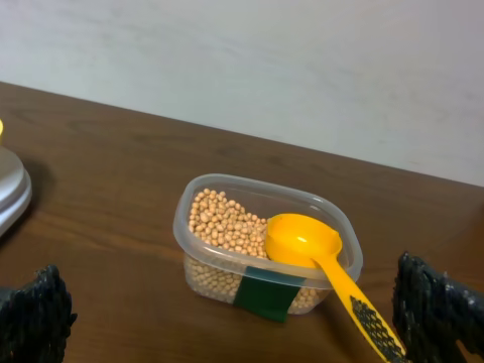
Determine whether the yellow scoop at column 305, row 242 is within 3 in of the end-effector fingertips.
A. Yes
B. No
B. No
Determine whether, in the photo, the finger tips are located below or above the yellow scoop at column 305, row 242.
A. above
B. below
B. below
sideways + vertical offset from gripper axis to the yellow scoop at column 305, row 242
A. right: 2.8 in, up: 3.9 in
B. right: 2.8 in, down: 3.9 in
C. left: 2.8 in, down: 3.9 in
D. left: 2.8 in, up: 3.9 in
B. right: 2.8 in, down: 3.9 in
